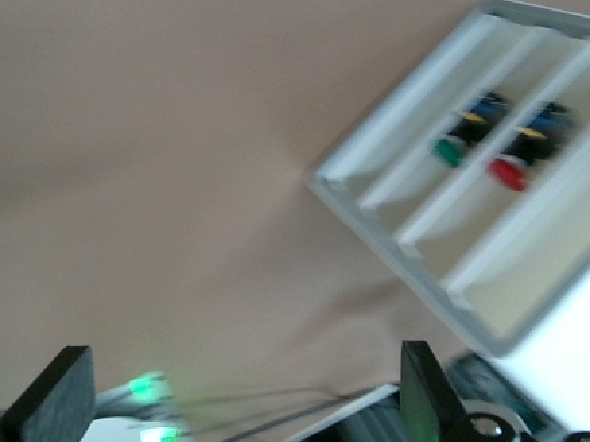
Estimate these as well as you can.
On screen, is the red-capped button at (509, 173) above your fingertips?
yes
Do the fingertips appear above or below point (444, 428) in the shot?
above
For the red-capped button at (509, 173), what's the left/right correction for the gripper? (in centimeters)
20.2 cm to the right
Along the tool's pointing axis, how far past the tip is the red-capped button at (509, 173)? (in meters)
0.281 m
